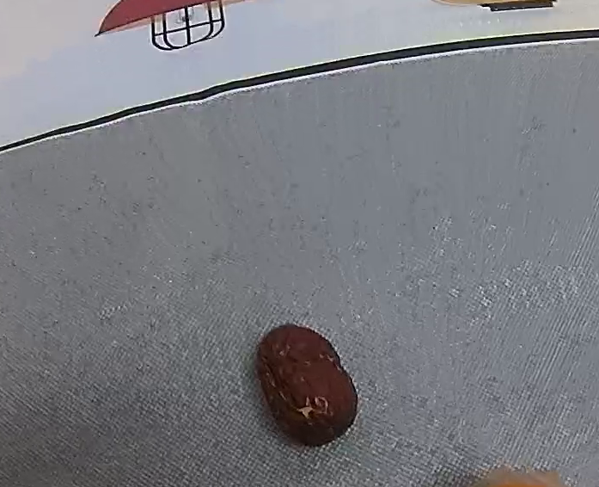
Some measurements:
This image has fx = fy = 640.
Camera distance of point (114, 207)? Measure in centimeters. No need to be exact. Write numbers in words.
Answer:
twenty-one centimetres
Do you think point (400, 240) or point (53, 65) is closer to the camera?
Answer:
point (400, 240)
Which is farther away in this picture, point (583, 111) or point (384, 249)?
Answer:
point (583, 111)
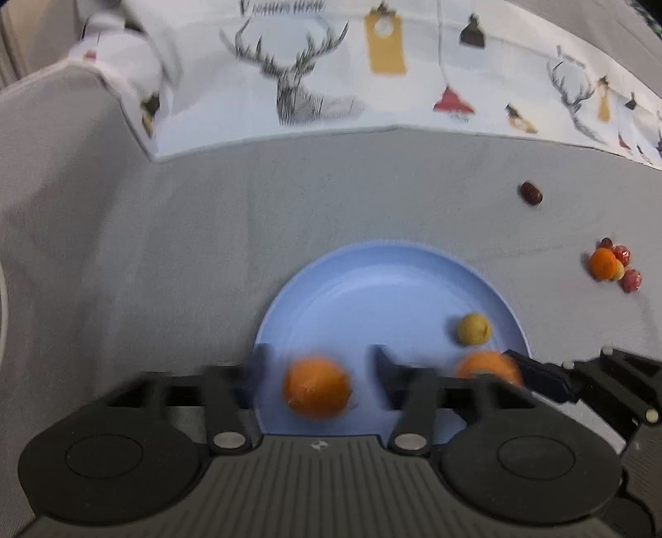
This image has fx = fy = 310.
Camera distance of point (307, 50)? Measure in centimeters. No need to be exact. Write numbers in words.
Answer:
thirty-six centimetres
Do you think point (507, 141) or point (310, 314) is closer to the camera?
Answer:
point (310, 314)
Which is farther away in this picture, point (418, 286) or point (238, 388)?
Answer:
point (418, 286)
